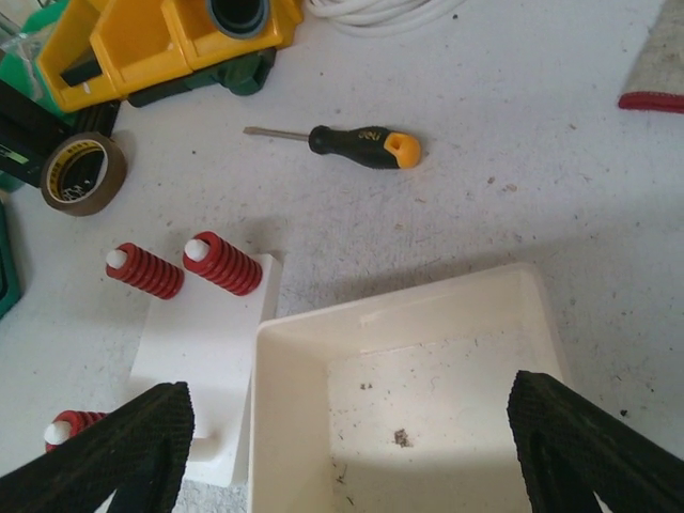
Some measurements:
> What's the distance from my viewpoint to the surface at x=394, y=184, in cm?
~30.9 centimetres
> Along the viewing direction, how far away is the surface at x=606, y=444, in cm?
~6.1 centimetres
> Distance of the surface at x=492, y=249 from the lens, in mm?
~256 millimetres
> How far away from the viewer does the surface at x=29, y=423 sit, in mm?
~378 millimetres
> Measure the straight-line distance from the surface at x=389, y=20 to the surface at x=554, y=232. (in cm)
~24.9 centimetres
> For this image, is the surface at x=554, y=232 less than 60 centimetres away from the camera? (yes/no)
yes
